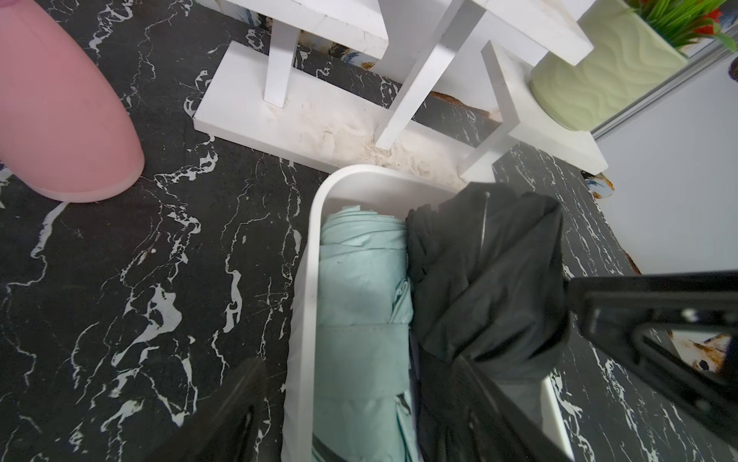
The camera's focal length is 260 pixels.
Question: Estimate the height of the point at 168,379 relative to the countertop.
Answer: 0.0 centimetres

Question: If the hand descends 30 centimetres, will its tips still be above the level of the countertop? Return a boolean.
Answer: False

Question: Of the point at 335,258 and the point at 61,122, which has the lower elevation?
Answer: The point at 61,122

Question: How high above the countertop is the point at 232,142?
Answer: 0.0 centimetres

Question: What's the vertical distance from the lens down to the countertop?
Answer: 26.3 centimetres

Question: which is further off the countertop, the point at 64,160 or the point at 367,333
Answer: The point at 367,333

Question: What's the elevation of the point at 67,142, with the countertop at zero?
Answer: 6.8 centimetres

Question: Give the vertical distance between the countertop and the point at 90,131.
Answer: 6.9 centimetres

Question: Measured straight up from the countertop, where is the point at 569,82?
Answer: 19.3 centimetres

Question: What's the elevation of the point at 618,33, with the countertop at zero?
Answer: 23.9 centimetres

